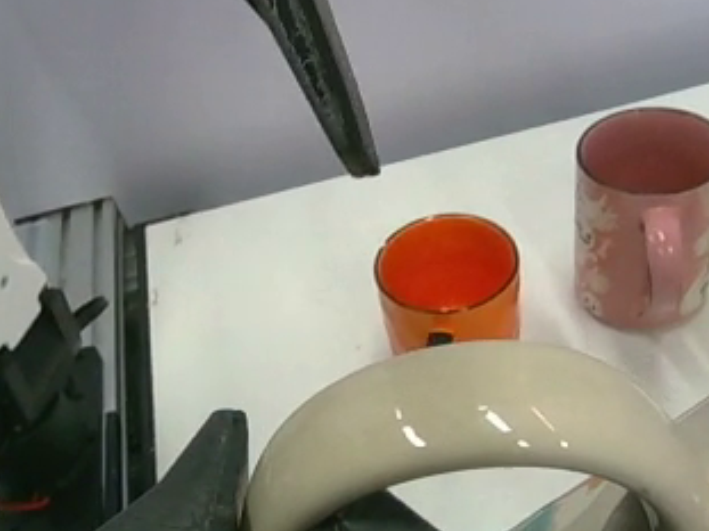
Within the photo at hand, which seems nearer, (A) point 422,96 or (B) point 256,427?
(B) point 256,427

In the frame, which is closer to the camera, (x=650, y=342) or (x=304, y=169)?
(x=650, y=342)

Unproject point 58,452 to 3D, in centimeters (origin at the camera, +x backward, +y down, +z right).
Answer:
(-54.2, 11.7, -18.5)

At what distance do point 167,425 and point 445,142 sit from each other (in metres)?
0.382

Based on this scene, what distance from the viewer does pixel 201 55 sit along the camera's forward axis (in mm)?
733

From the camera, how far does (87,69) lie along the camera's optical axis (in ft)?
2.365

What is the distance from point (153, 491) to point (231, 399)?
0.513m

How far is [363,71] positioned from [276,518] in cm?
69.8

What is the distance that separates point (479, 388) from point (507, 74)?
733mm

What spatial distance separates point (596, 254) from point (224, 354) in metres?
0.265

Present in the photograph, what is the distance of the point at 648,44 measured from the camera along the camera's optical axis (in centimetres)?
80.9

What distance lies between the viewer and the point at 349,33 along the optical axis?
2.447ft

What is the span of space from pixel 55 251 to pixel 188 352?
0.187m

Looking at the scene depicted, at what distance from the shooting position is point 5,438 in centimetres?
51.2

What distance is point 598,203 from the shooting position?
0.546m

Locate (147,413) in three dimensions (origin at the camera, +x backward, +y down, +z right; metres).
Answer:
(-0.613, 0.103, -0.145)

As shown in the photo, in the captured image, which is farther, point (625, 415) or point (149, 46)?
point (149, 46)

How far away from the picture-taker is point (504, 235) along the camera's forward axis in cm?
56.1

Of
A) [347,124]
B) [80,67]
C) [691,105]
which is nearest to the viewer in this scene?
[347,124]

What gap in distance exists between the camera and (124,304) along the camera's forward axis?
2.305 ft

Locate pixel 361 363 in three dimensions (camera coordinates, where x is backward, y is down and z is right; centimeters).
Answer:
(-61.7, 6.8, 0.4)

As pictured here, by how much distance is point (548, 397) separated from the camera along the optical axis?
0.099 metres

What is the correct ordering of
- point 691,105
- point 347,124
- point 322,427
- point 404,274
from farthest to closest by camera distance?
point 691,105 > point 404,274 > point 347,124 > point 322,427
